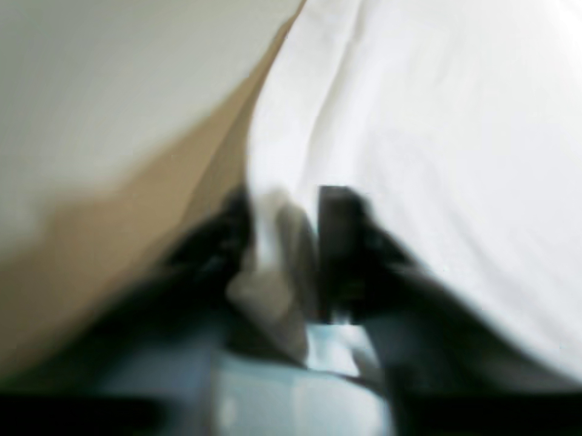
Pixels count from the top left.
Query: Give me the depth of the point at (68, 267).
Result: 10.4 cm
